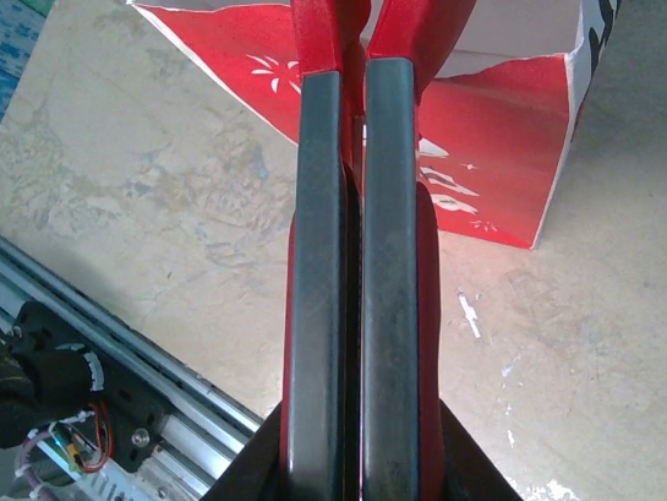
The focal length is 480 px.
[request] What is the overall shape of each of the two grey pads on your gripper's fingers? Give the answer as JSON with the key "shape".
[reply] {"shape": "long narrow rectangle"}
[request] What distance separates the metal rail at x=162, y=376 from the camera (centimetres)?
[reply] 42.5
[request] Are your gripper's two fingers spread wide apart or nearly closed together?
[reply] Nearly closed together
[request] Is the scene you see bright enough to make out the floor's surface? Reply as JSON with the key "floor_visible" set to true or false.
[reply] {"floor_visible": true}
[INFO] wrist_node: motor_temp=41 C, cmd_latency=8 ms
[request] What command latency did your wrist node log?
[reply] 8 ms
